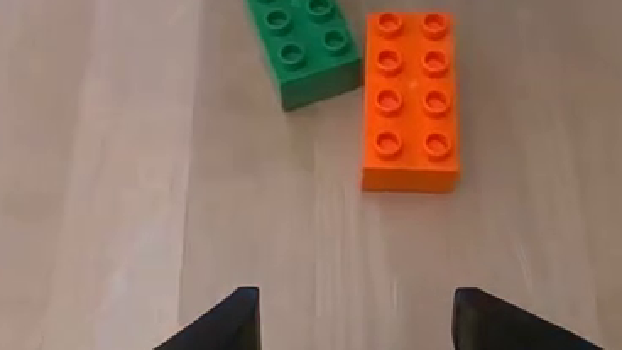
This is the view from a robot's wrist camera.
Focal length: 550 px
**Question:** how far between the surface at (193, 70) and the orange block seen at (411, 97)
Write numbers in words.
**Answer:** three inches

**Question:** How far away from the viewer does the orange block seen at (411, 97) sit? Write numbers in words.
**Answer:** eight inches

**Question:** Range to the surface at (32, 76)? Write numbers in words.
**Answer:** nine inches

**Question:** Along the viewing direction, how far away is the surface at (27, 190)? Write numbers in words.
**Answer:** eight inches

